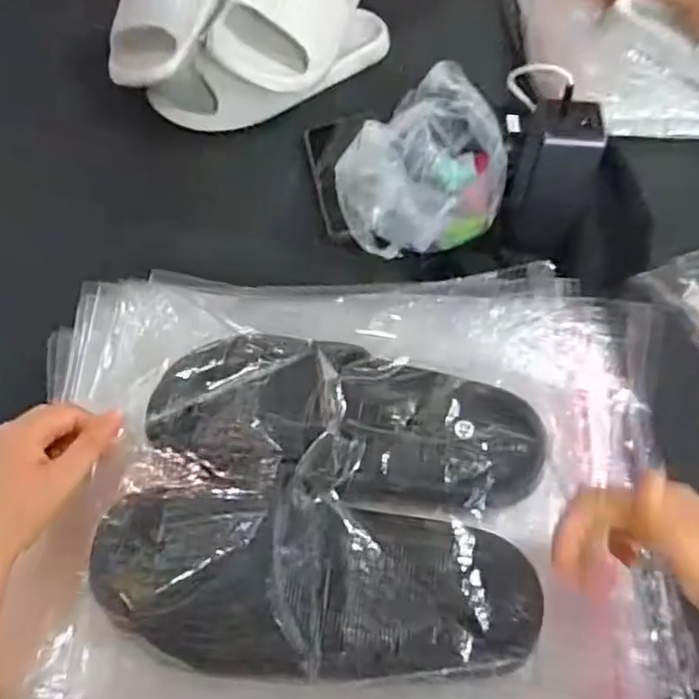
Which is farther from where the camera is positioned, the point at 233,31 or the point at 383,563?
the point at 233,31

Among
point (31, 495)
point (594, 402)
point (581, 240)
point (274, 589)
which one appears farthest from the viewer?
point (581, 240)

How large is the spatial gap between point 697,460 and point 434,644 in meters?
0.254

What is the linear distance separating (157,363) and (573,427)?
299 mm

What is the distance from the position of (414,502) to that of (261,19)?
49.3cm

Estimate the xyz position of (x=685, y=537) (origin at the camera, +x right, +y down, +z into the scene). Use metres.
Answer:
(0.155, 0.088, 0.292)

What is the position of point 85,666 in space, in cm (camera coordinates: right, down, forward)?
(-15.3, 18.4, 35.5)

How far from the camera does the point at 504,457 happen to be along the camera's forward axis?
358 mm

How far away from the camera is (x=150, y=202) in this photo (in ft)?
2.264

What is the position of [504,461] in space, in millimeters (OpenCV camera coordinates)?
(88, 65, 358)

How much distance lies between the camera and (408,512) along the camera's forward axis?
0.360 metres

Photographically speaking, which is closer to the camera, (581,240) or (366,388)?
(366,388)

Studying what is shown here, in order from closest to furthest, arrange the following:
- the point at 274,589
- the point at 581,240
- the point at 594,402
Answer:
the point at 274,589 → the point at 594,402 → the point at 581,240

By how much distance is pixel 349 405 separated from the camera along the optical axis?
38.5 cm

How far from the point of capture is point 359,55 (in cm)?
72.7

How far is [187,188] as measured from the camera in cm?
70.2

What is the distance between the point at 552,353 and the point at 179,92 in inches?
18.89

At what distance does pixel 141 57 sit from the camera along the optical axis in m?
0.661

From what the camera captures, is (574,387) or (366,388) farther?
(574,387)

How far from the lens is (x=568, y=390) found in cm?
44.6

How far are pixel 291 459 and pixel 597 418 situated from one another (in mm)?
225

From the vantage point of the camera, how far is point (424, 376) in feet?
1.345

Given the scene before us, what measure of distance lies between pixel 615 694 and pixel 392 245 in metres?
0.358
